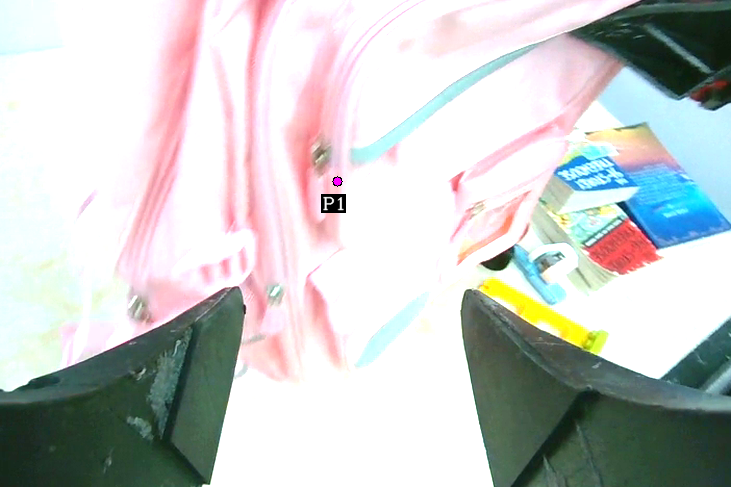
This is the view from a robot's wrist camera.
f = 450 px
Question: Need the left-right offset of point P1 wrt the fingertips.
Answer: 0.005 meters left

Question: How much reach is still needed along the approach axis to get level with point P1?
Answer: 0.071 meters

